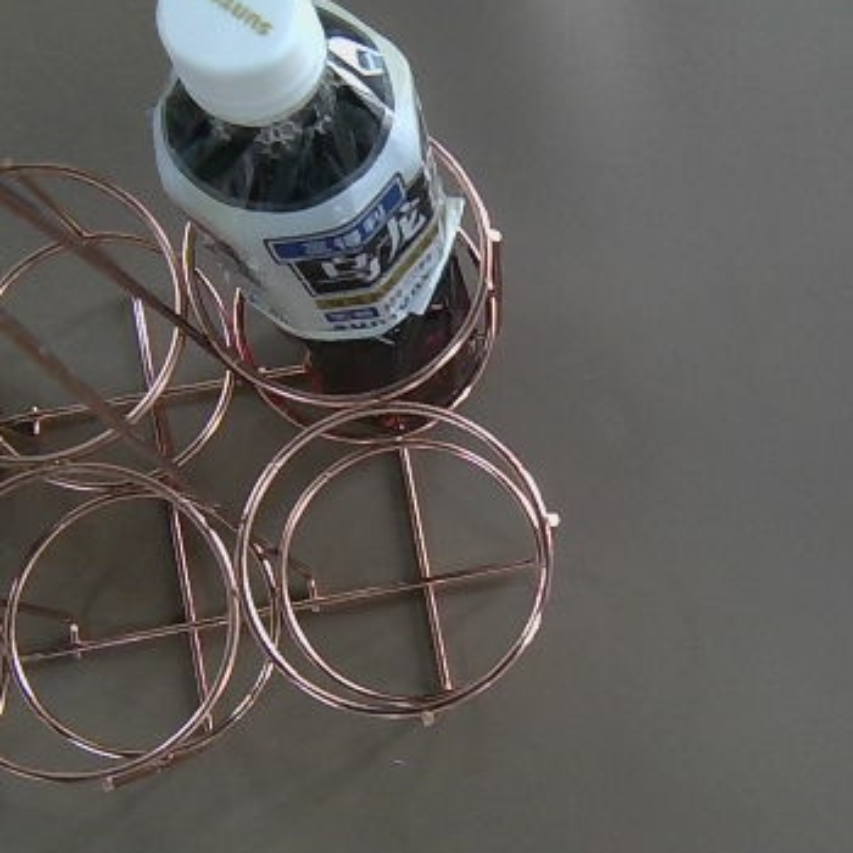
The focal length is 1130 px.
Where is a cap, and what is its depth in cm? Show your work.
Position in the image: (240, 25)
Opposite edges: (173, 65), (310, 2)
Apparent size = sqrt((310 - 173)^2 + (65 - 2)^2) = 151 px
Actual size ≈ 3.0 cm
Distance from the camera = focal length * actual size / apparent size = 1130 * 3.0 / 151 = 22.5 cm
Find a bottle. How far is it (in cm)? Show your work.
Position in the image: (293, 152)
Opposite edges: (210, 234), (410, 83)
Apparent size = sqrt((410 - 210)^2 + (234 - 83)^2) = 251 px
Actual size ≈ 5.8 cm
Distance from the camera = focal length * actual size / apparent size = 1130 * 5.8 / 251 = 26.1 cm
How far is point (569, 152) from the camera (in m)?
0.44
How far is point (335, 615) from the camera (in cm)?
42.0
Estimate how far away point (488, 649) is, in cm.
42.2
